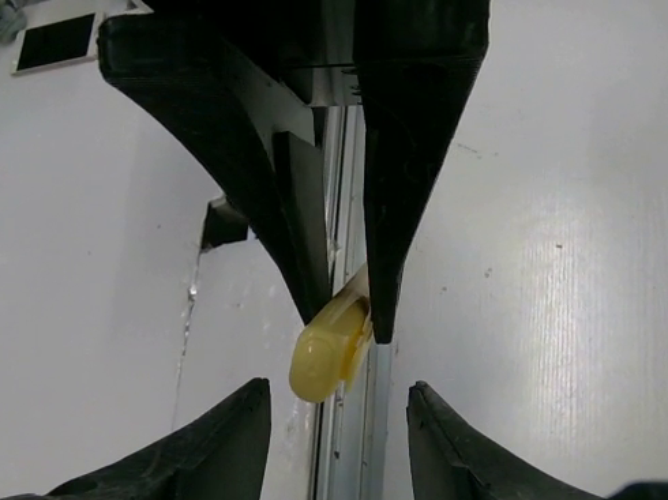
The distance from the gripper fingertips to the yellow marker is what? [millimeters] Write numbers in words. thirteen millimetres
